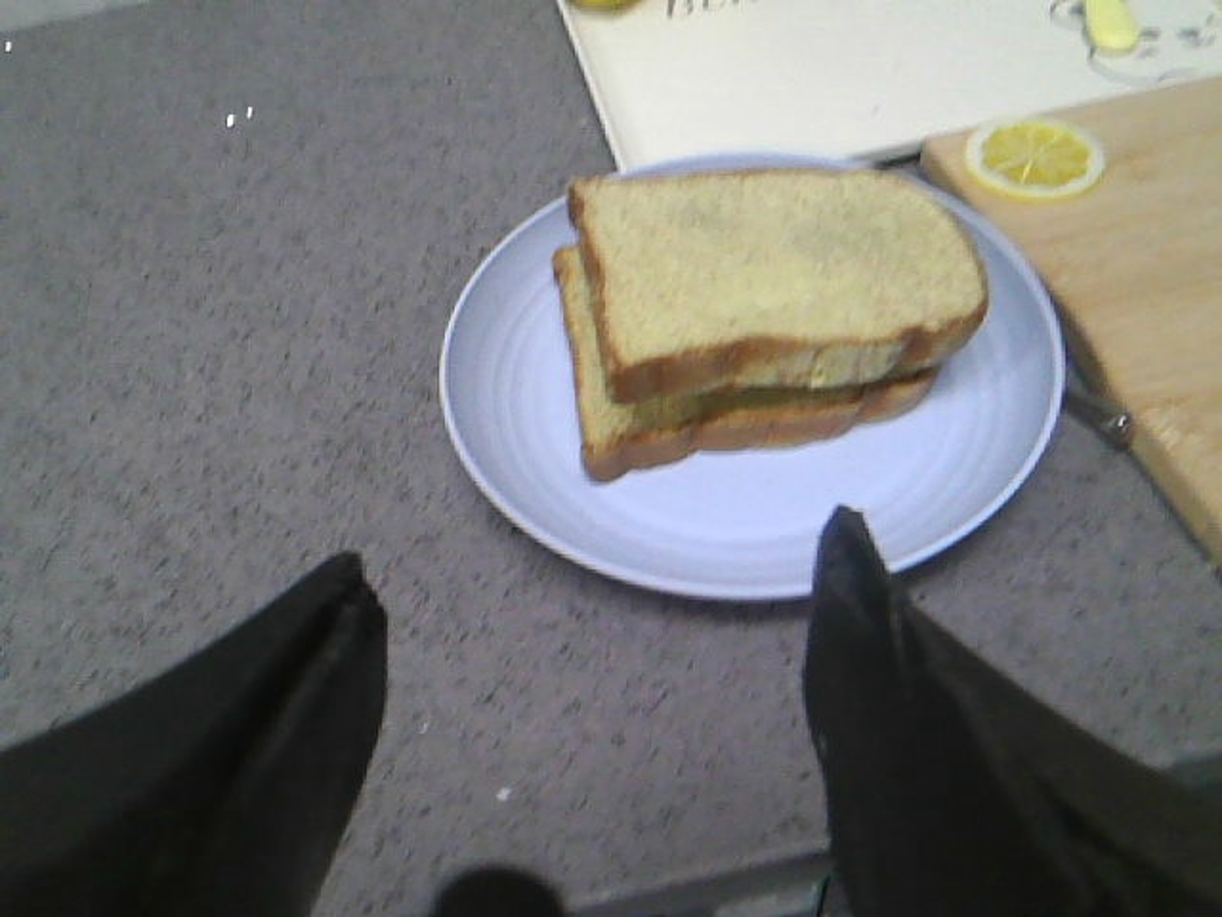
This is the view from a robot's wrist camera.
<question>quick one: x, y, z of the slice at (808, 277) from the camera in inches? axes x right, y down, z forward.</question>
<answer>(2.7, -1.9, 12.9)</answer>
